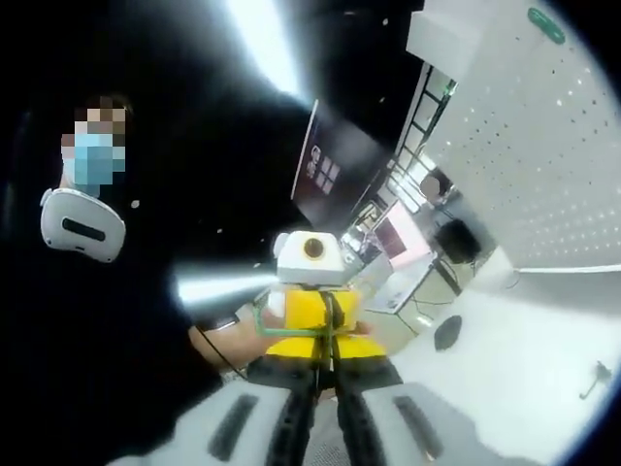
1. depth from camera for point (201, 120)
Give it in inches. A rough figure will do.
67 inches.
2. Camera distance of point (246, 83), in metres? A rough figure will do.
1.64 metres.
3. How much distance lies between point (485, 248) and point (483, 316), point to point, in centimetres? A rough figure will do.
222 centimetres.
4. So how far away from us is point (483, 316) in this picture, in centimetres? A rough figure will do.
32 centimetres.
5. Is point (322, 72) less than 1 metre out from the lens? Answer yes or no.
No.
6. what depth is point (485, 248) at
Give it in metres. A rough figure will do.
1.89 metres.
